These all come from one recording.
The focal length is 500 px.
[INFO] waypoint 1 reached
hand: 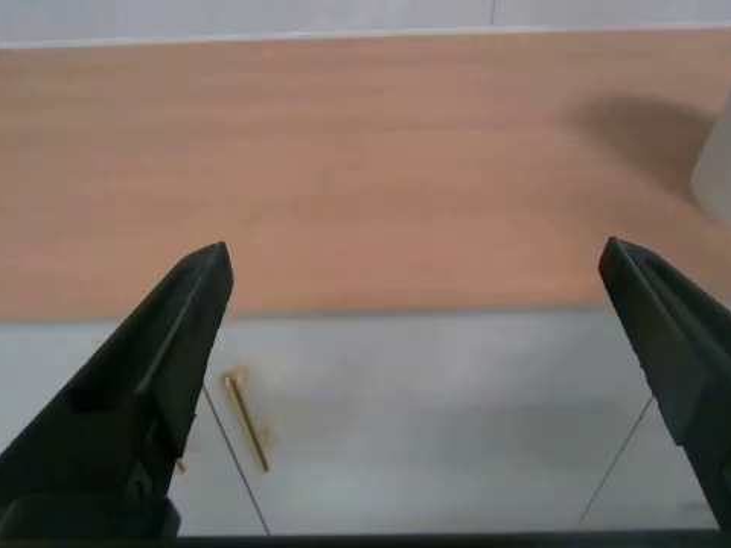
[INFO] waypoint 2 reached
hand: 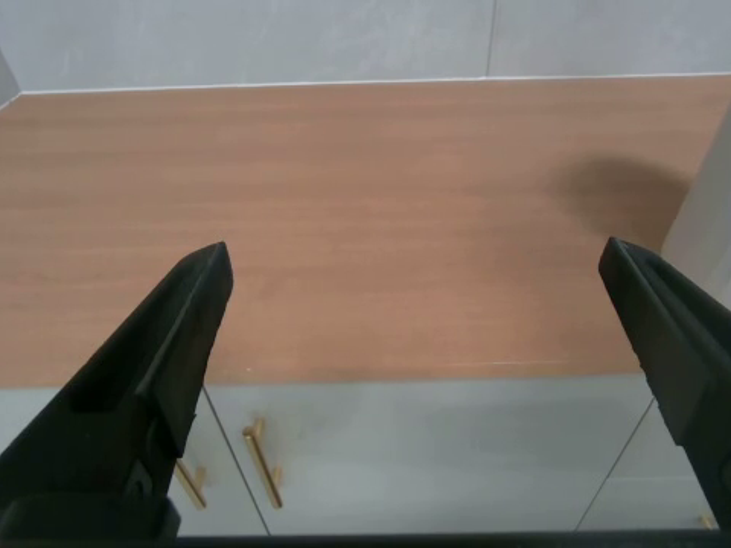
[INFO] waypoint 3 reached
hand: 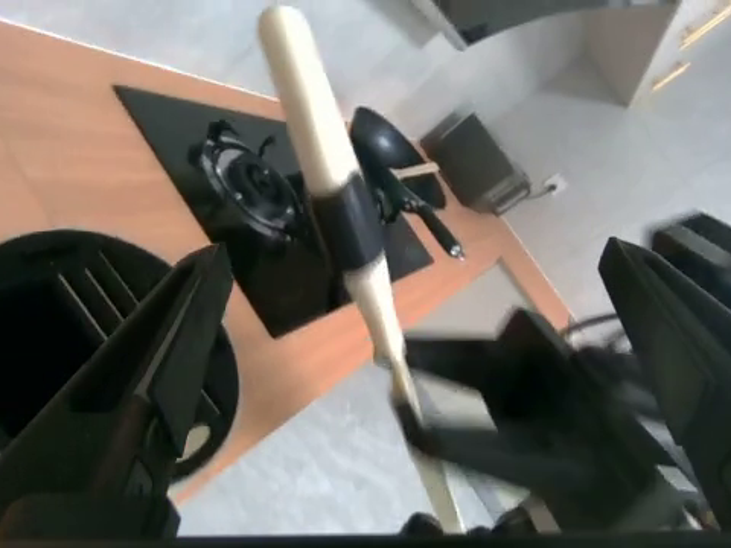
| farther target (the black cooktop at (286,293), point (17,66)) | The black cooktop at (286,293) |
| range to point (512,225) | 218.1 centimetres |
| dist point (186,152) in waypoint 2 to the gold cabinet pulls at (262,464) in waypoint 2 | 40.8 centimetres |
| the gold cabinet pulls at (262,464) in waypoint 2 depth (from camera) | 46.4 centimetres |
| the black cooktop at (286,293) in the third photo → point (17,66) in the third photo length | 40.8 centimetres |
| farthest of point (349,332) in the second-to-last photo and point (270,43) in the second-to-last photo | Point (270,43) in the second-to-last photo |
